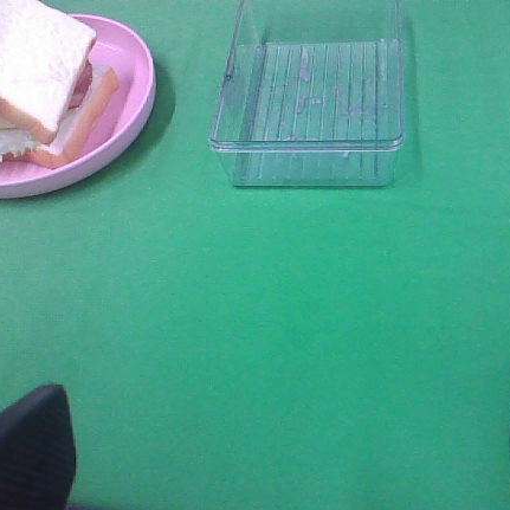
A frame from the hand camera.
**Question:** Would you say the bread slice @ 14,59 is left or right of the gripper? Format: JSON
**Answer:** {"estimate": "left"}

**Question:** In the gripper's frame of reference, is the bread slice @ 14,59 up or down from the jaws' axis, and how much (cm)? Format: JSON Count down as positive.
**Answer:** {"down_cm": -5.6}

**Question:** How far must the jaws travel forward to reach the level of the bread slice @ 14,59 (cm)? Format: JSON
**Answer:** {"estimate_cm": 34.9}

